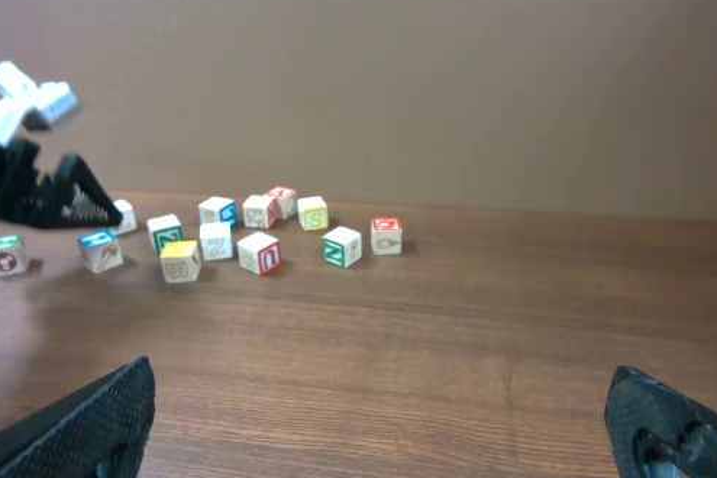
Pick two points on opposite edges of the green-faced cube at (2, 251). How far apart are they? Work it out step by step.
Actual span ≈ 3.7 cm
Edges: (0, 238), (7, 275)
Apparent span = √((7 − 0)² + (275 − 238)²) = 38 px
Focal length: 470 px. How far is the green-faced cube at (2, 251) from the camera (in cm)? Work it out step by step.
Depth = focal length × actual span ÷ apparent span = 470 × 3.7 ÷ 38 = 45.8 cm
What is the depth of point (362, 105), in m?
0.586
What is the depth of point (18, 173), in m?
0.363
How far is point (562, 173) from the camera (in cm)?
60.1
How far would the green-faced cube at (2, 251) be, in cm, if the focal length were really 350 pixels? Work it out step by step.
Depth = focal length × actual span ÷ apparent span = 350 × 3.7 ÷ 38 = 34.1 cm
